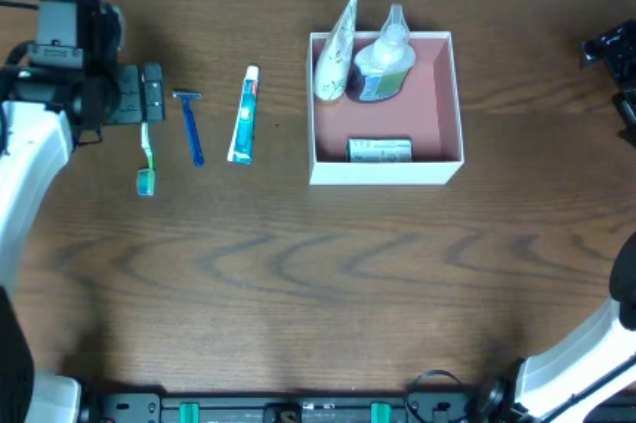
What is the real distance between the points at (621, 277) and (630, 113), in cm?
30.9
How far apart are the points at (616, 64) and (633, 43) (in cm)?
3.2
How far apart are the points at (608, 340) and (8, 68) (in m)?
0.558
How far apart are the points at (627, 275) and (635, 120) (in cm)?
31.3
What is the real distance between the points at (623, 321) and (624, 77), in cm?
34.6
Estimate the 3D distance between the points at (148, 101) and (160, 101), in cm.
1.4
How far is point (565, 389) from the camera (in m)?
0.620
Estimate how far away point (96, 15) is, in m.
0.659
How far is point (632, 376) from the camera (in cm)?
57.1
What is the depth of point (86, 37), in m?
0.651
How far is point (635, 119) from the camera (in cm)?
76.0
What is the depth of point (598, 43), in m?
0.793
